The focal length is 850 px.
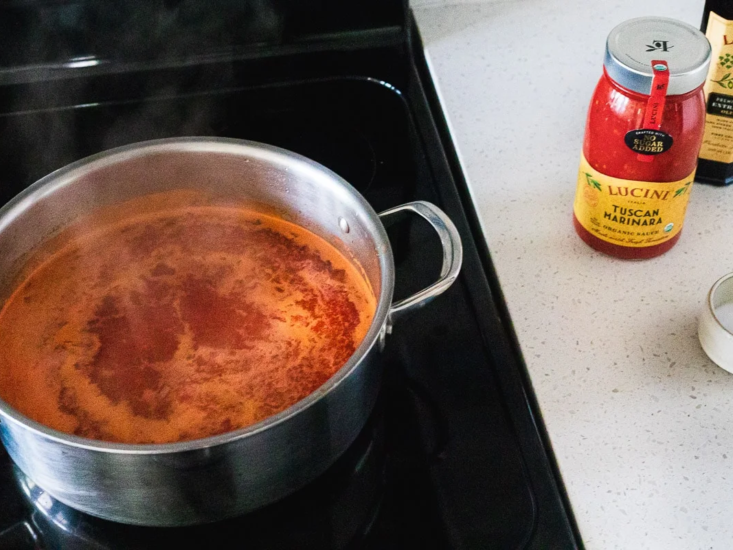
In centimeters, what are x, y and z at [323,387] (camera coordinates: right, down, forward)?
(-3, 8, 61)

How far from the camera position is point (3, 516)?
2.30ft

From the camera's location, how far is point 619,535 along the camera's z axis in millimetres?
646

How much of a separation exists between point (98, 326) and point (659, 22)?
0.60m

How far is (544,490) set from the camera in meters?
0.68

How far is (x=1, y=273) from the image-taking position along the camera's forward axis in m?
0.83

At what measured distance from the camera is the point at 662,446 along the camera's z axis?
70 cm

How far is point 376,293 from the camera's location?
2.47 ft

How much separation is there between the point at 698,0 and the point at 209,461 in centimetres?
95

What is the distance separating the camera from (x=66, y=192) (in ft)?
2.78

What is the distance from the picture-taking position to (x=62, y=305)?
2.87 feet

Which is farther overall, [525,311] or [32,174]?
[32,174]

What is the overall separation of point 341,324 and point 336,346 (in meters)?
0.04

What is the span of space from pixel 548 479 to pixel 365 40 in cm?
64

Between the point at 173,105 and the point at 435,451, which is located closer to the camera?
the point at 435,451

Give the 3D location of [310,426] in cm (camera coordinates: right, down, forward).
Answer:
(-4, 11, 63)

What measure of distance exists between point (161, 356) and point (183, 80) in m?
0.43

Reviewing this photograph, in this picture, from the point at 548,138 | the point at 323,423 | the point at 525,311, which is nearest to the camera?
the point at 323,423

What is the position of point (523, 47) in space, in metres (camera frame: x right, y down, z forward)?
(0.21, -0.30, 1.13)

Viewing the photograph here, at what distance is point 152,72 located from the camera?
3.52 feet

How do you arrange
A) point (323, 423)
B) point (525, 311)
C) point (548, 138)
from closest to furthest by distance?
point (323, 423) → point (525, 311) → point (548, 138)

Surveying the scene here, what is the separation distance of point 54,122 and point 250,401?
0.51m

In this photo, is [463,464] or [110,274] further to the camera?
[110,274]
